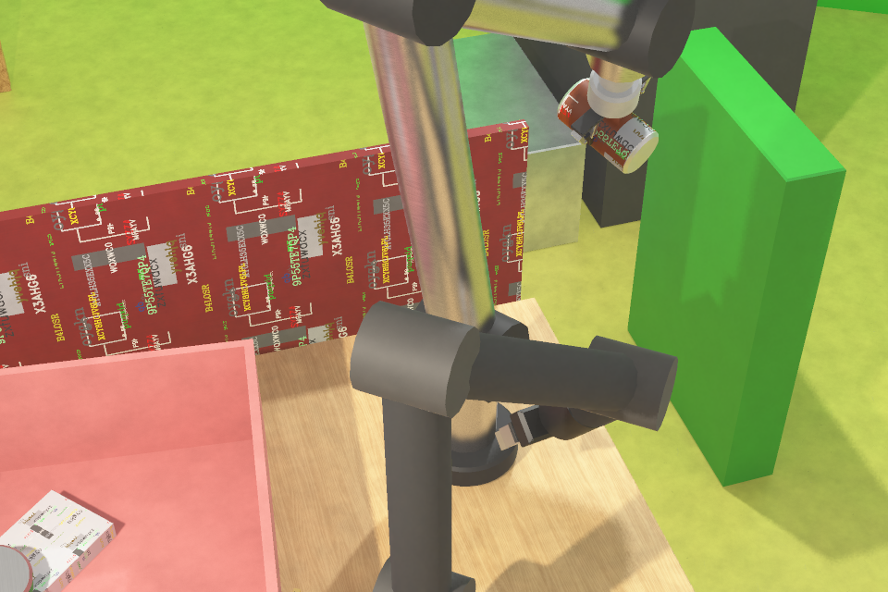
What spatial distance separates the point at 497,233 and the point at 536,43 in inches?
76.61

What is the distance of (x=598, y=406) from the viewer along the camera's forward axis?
131.1cm

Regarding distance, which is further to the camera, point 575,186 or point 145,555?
point 575,186

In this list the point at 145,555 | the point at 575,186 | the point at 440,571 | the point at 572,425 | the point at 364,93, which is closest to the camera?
the point at 440,571

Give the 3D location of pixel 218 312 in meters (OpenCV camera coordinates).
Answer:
(-0.322, 0.023, 1.907)

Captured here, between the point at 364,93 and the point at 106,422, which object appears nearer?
the point at 106,422

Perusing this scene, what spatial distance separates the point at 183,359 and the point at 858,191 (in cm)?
258.4

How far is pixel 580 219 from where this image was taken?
362.3 centimetres

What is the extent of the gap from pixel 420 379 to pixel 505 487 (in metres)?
0.638

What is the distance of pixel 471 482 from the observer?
5.504ft

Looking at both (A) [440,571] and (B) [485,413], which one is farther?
(B) [485,413]

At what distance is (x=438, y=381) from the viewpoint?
1.074 metres

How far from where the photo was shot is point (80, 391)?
1.637 metres

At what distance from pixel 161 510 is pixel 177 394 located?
0.474 feet

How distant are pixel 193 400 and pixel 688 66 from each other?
54.87 inches

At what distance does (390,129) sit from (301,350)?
63.9 cm

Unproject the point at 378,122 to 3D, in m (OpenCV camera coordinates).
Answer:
(-0.195, -0.518, 3.978)

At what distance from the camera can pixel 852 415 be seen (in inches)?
120.91

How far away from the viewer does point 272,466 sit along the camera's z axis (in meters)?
1.713

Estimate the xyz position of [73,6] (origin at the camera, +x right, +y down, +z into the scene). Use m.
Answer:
(-1.253, -0.977, 4.504)

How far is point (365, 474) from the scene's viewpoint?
1.702 m

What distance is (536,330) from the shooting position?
190.6 cm

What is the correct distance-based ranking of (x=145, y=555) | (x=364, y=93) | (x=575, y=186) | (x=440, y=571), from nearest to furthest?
(x=440, y=571)
(x=145, y=555)
(x=575, y=186)
(x=364, y=93)
